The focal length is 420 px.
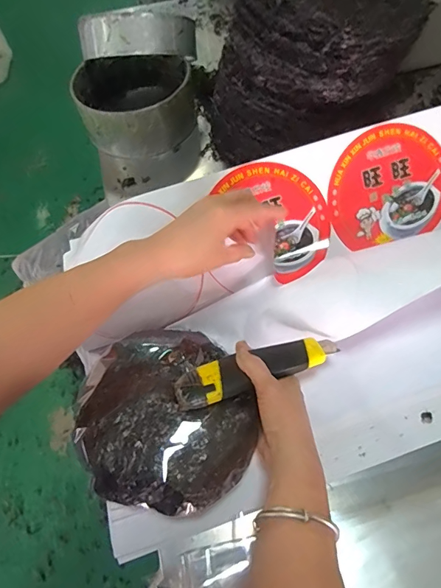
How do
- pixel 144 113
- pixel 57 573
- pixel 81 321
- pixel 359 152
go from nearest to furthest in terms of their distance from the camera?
pixel 81 321
pixel 359 152
pixel 144 113
pixel 57 573

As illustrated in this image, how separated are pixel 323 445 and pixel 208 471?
0.12m

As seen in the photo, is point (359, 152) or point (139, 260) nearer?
point (139, 260)

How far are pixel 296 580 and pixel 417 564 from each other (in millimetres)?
156

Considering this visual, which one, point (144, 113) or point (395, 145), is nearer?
point (395, 145)

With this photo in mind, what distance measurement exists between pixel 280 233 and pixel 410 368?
0.20m

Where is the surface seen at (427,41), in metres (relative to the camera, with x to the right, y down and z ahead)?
(0.326, -0.398, 0.655)

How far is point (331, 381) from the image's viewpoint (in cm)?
42.5

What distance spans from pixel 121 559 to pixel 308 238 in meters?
0.36

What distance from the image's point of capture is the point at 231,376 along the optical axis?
0.37 metres

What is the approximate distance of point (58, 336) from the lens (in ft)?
1.07

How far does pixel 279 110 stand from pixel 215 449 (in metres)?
0.38

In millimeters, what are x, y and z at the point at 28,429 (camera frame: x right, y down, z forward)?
(-491, 348, 1062)

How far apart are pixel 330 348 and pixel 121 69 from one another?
56.1cm

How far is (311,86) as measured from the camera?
45.5 centimetres

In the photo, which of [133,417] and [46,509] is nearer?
[133,417]

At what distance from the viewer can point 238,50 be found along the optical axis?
0.47m

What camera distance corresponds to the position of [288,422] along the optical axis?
0.34 meters

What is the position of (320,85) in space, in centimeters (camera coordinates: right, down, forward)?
(10.9, -22.8, 45.3)

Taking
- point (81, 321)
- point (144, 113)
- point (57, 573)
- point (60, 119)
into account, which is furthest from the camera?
point (60, 119)

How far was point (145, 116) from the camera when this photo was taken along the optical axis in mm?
580

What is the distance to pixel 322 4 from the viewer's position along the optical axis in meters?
0.41

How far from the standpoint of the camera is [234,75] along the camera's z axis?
1.638 ft
